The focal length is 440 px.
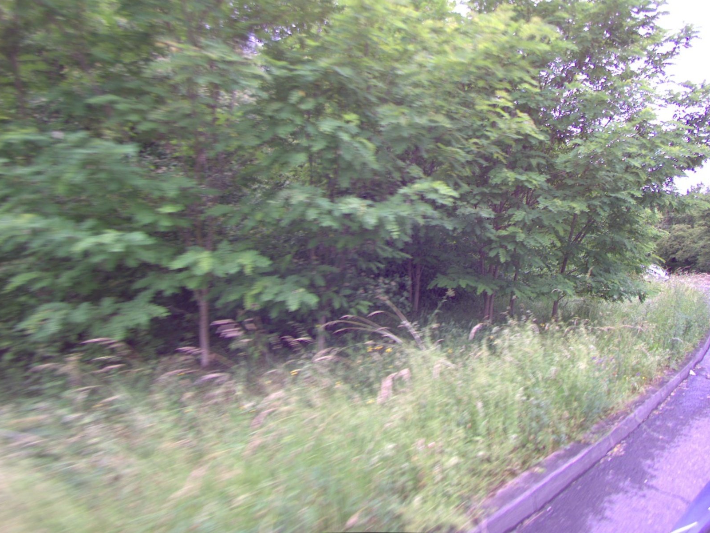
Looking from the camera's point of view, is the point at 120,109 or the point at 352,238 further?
the point at 352,238

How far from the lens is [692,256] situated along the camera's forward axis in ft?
142

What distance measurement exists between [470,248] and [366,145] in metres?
4.34

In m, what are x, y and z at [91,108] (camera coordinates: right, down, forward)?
(-1.88, -1.08, 3.23)

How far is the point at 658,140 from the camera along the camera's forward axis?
586cm

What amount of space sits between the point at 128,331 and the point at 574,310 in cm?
829

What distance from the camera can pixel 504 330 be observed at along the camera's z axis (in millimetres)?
6785

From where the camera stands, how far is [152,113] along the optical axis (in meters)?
2.90

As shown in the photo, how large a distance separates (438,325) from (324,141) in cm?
397

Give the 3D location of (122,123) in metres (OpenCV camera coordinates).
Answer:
(-1.65, -0.98, 3.20)

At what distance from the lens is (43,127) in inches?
153

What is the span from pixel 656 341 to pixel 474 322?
258cm

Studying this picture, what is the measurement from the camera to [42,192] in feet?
9.49

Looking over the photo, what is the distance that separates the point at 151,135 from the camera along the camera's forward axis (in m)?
3.54

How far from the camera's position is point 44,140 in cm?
331

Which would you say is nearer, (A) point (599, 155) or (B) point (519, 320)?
(A) point (599, 155)

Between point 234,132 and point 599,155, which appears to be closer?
point 234,132

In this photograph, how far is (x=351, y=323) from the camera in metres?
5.81

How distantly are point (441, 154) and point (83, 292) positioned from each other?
3.38 m

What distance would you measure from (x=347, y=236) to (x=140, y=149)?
168 centimetres

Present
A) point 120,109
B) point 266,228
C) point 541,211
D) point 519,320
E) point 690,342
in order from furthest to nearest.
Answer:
point 519,320, point 690,342, point 541,211, point 266,228, point 120,109

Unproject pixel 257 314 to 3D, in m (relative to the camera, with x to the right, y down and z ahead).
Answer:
(-0.88, 0.42, 4.03)

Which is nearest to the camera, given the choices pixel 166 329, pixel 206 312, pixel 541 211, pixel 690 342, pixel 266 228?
pixel 266 228
